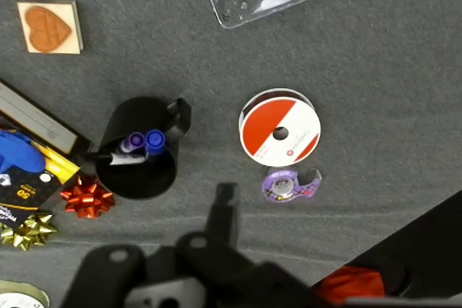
1. Give me the depth of the black cup at (138, 181). I need it in mm.
Its depth is about 495 mm.
2. What is the real-world size of the purple tape dispenser at (287, 184) at its longest? I need it in mm.
I'd put the purple tape dispenser at (287, 184) at 78 mm.
3. Tell me how far into the scene the purple tape dispenser at (287, 184) sits, measured from the camera. I need it in mm.
Roughly 595 mm.
